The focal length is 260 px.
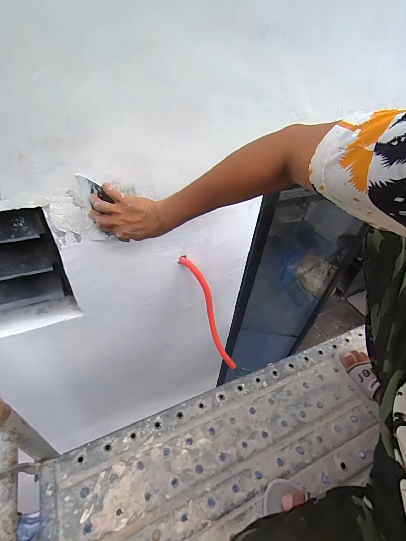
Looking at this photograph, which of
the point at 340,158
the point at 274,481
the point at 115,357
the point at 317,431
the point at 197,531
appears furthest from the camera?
the point at 115,357

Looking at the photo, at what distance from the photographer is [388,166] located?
9.44 inches

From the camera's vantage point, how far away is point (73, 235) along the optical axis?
1.899 ft

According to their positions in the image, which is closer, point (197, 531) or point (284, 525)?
point (284, 525)

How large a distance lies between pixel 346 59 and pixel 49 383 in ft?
5.101

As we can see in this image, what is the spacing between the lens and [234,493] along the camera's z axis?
19.53 inches

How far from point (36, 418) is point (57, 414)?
98mm

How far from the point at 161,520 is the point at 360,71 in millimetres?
1433

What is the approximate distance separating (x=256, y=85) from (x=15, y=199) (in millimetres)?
510

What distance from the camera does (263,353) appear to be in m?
2.511

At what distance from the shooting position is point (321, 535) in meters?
0.186

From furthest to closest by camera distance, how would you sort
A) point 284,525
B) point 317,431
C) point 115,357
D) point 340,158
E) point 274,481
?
point 115,357 > point 317,431 > point 274,481 > point 340,158 > point 284,525

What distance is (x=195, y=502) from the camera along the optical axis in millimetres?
482

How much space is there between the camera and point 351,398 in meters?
0.641

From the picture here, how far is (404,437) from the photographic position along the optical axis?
275 millimetres

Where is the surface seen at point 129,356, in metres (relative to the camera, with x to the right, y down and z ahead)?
(-0.316, 0.370, 1.141)

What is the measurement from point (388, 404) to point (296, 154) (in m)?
0.362

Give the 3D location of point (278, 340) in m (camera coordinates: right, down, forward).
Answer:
(0.729, 0.680, 2.550)

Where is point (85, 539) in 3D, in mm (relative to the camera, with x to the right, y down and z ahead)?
(-193, 445, 437)

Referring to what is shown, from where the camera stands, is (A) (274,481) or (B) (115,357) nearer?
(A) (274,481)

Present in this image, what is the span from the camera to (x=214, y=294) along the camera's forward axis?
36.97 inches

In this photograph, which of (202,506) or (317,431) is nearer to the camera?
(202,506)
